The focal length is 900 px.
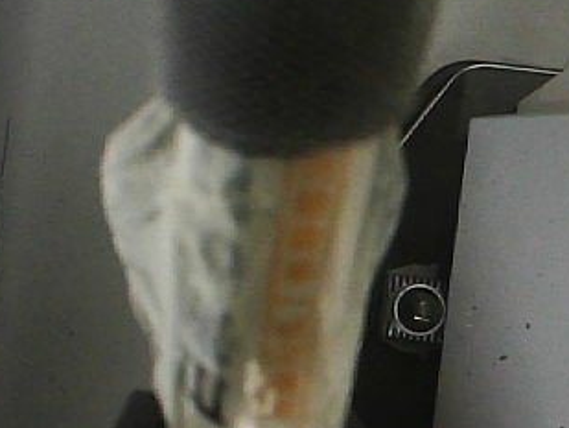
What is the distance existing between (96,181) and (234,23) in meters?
1.02

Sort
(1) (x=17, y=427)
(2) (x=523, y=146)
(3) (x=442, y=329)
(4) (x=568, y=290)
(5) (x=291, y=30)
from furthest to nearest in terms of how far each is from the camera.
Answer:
1. (1) (x=17, y=427)
2. (3) (x=442, y=329)
3. (2) (x=523, y=146)
4. (4) (x=568, y=290)
5. (5) (x=291, y=30)

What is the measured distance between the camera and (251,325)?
3.14 inches

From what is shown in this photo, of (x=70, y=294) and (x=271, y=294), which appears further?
(x=70, y=294)

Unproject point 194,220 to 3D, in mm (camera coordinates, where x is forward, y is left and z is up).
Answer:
(76, 8, -1)

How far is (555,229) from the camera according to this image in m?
0.70

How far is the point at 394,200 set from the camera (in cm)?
8.1

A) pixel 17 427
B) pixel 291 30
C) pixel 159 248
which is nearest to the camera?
pixel 291 30

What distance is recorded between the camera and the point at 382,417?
3.027 feet

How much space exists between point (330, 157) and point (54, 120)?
3.385ft

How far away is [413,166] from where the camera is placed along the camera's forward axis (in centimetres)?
94.1

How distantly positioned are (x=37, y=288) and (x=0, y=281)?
0.145 ft

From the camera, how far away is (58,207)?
1052 mm

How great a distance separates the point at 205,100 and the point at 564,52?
1.07 m

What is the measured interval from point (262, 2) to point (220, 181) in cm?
1.6

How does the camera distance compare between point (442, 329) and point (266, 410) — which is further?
point (442, 329)

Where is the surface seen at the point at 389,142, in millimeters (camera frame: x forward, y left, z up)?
(74, -8, 6)

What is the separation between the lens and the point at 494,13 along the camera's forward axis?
108.3 centimetres

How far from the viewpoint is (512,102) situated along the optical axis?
3.062 feet

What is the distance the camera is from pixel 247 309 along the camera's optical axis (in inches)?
3.09

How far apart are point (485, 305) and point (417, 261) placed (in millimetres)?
135

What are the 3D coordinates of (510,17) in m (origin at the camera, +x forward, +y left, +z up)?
(1.083, -0.263, 0.227)
